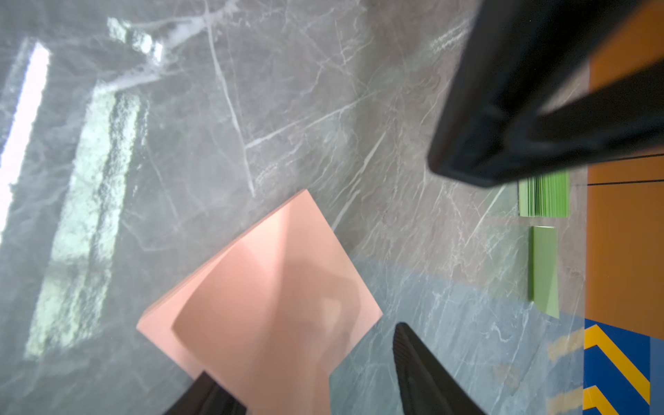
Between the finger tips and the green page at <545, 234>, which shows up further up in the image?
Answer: The green page at <545, 234> is further up in the image.
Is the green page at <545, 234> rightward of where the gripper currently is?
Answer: Yes.
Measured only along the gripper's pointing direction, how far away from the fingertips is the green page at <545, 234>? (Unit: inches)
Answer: That'd be 5.8 in.
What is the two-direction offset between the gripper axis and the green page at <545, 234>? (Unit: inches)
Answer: Move 9.2 in right and 2.0 in down.
